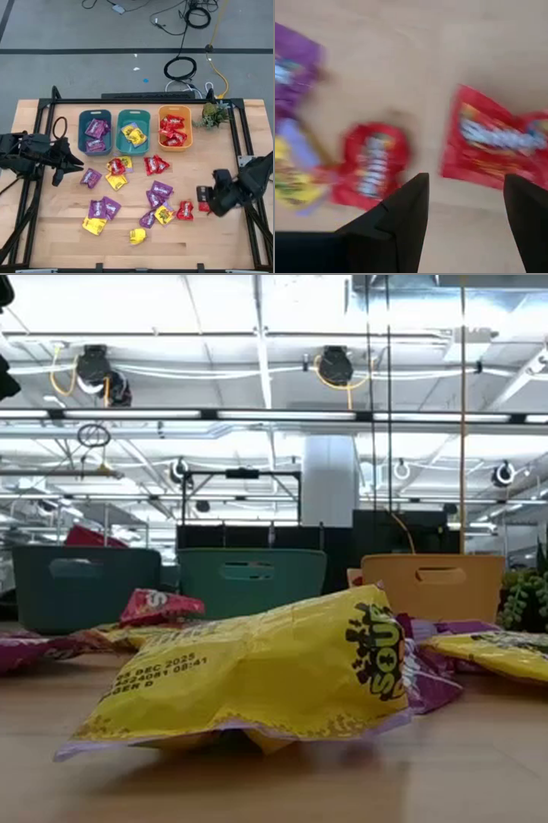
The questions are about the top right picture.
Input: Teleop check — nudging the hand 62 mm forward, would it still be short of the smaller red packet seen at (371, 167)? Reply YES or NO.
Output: YES
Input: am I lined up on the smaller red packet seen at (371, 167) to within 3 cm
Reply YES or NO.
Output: NO
